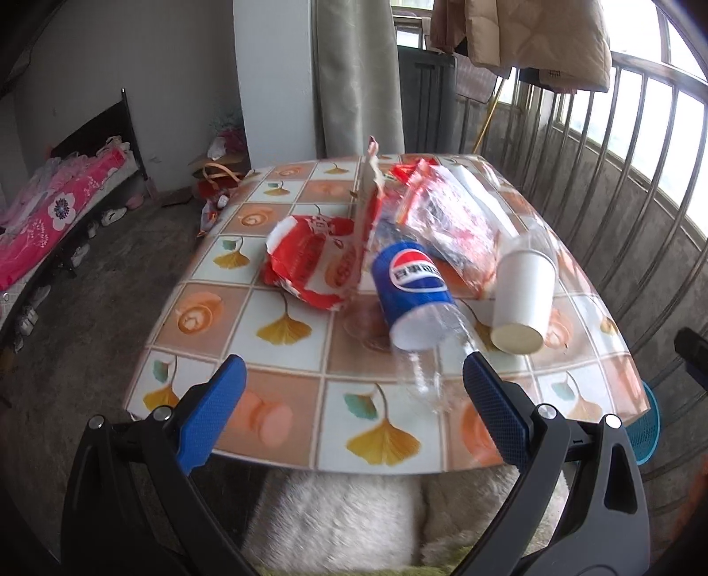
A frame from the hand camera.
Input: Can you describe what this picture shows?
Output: A two-fingered gripper faces a tile-patterned table holding an empty-looking plastic bottle, a white cup and crumpled packaging, with a bed on the left and a metal railing on the right.
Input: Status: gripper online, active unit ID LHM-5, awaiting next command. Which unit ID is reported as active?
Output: LHM-5
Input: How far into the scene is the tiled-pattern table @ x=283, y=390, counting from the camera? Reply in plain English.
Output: The tiled-pattern table @ x=283, y=390 appears at a camera distance of 20.7 centimeters.
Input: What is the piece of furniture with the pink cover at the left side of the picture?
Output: It is a bed with a pink floral cover.
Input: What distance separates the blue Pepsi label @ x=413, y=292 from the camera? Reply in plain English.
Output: The range from the camera to the blue Pepsi label @ x=413, y=292 is 20.5 centimeters.
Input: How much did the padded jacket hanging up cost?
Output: Can't tell from the photo.
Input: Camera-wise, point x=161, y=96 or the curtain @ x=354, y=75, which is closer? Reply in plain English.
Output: Checking point x=161, y=96 against the curtain @ x=354, y=75, the one with less depth is the curtain @ x=354, y=75.
